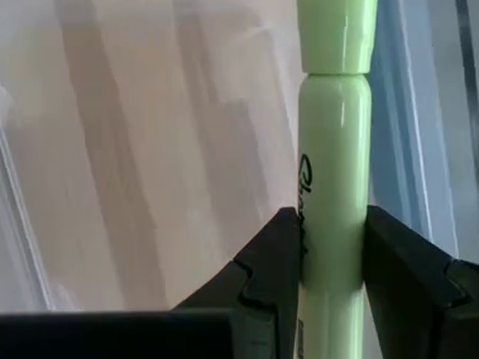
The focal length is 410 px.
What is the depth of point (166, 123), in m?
0.169
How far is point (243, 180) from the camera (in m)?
0.189
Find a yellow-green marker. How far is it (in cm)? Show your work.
Location: (333, 115)
Edge pixels: (298, 157), (369, 158)
Size in pixels = √((369 - 298)² + (158 - 157)²) = 71 px
Actual size ≈ 1.5 cm
Distance = focal length · actual size / size in pixels = 410 · 1.5 / 71 = 8.7 cm
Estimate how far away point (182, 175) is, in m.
0.174
